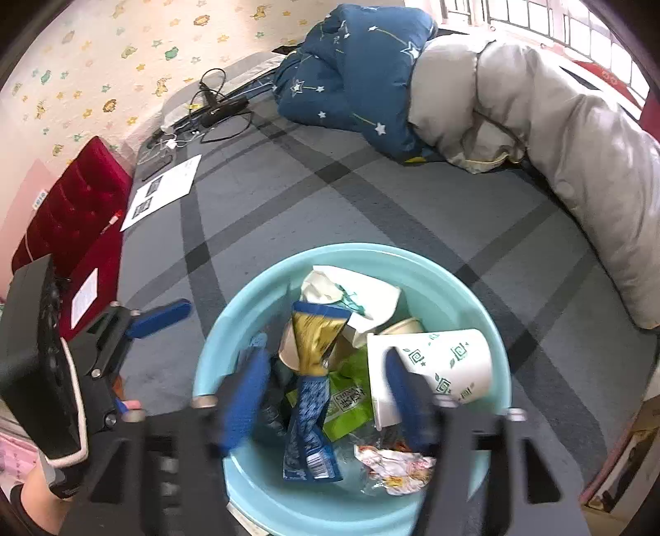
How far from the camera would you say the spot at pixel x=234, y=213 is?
42.6 cm
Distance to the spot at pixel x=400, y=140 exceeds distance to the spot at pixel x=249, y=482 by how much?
21.1 cm
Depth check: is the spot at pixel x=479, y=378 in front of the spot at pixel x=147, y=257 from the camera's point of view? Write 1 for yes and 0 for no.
1
